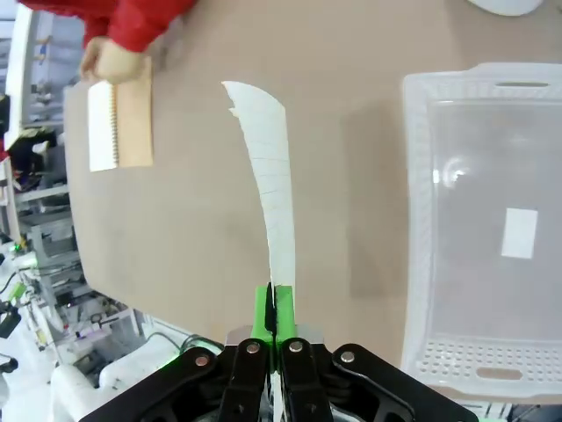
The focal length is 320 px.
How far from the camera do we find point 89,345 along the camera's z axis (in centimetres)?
310.7

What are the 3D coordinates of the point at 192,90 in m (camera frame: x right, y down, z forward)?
(-0.139, -0.199, 0.460)

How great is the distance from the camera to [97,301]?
2645mm

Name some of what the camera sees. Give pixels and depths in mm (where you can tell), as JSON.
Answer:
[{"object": "paper", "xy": [267, 175]}, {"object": "tray", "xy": [413, 220], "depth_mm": 252}]

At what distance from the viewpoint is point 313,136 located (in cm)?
36.8

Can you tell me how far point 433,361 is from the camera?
0.946 feet

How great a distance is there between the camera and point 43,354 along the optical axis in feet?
5.974

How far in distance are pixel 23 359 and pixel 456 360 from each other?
2.798 m

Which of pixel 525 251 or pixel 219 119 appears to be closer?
pixel 525 251

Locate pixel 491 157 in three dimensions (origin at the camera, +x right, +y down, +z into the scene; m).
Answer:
(0.205, -0.059, 0.262)

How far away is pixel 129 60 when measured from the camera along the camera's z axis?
43.3 centimetres

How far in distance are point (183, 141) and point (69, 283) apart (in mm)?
2398

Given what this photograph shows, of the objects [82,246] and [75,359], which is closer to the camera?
[82,246]

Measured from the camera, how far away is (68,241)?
2381 millimetres

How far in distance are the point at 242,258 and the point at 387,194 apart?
235 millimetres

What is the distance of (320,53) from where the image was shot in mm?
340

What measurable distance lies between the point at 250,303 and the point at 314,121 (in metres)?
0.284

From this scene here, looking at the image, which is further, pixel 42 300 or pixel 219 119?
pixel 42 300
